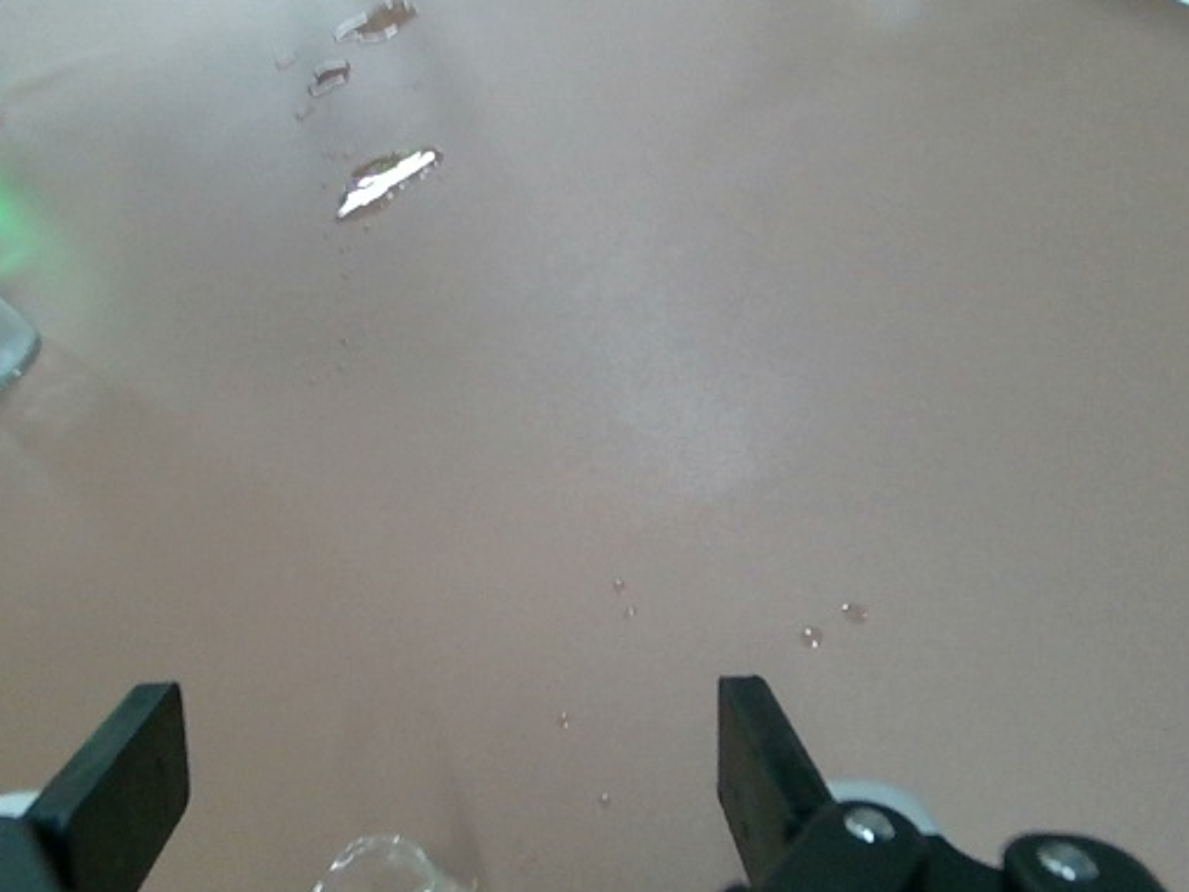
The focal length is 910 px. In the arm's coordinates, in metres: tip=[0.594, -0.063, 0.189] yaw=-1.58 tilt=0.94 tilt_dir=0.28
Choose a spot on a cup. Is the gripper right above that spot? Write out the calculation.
Cup: pixel (391, 883)
Where the gripper would land: below the picture
Gap right in the picture ≈ -0.115 m
Gap up in the picture ≈ 0.024 m
Picture right, in the arm's axes = (cos(yaw), sin(yaw)) = (cos(-1.58), sin(-1.58)) = (-0.009, -1.000)
Picture up, in the arm's axes = (-sin(yaw), cos(yaw)) = (1.000, -0.009)
Move = gap right × picture right + gap up × picture up = -0.115 × (-0.009, -1.000) + 0.024 × (1.000, -0.009) = (0.025, 0.115) m
Target = tip + move = (0.594, -0.063) + (0.025, 0.115) = (0.619, 0.052) m
Length of the move = √(0.025² + 0.115²) = 0.118 m
Lined up (within 0.02 m)? 0.118 ≥ 0.02, so no
